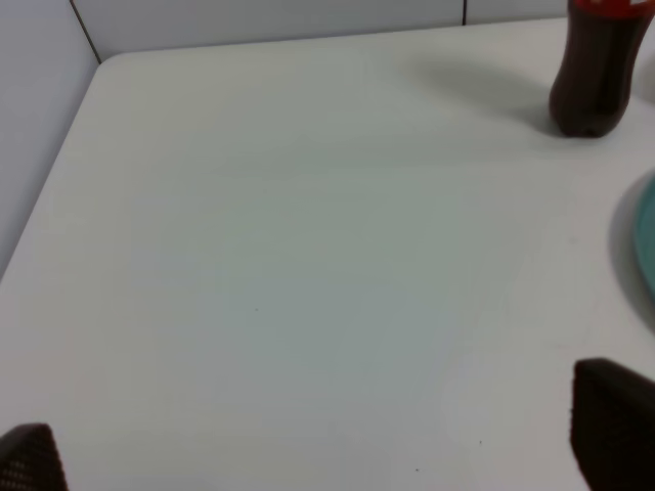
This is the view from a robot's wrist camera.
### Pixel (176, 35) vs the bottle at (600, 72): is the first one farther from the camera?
yes

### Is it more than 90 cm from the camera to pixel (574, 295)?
no

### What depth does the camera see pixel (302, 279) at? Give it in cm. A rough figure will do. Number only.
46

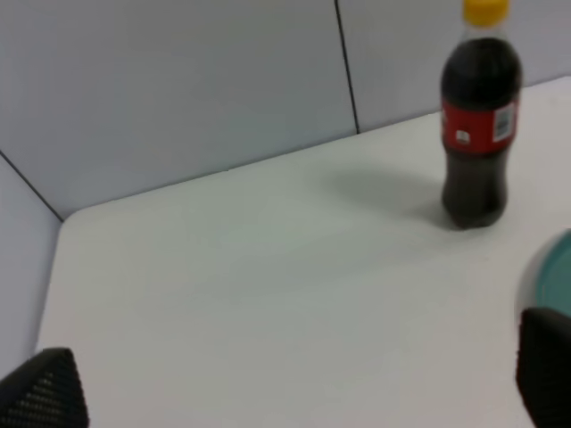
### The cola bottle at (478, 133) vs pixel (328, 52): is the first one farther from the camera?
no

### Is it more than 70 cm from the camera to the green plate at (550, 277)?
no

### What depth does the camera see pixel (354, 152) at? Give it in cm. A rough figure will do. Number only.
66

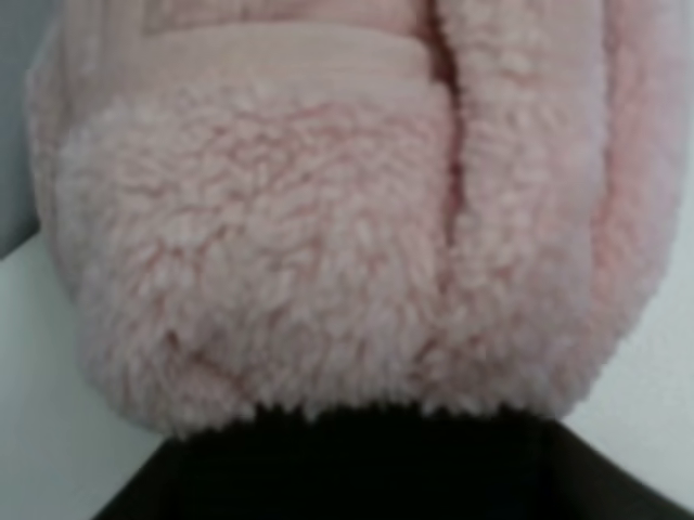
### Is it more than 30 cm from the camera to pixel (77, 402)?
no

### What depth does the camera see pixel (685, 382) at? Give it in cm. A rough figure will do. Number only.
13

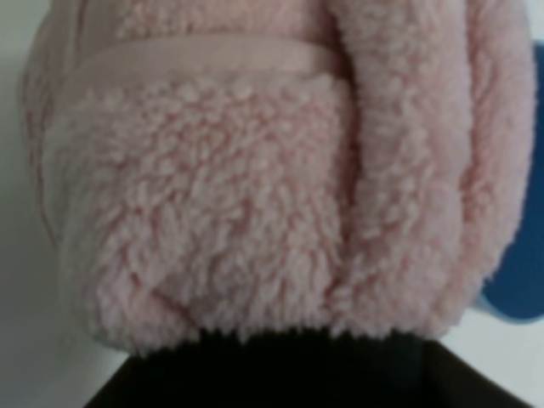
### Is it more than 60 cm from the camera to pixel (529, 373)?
no

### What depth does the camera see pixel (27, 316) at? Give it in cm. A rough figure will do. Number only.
14

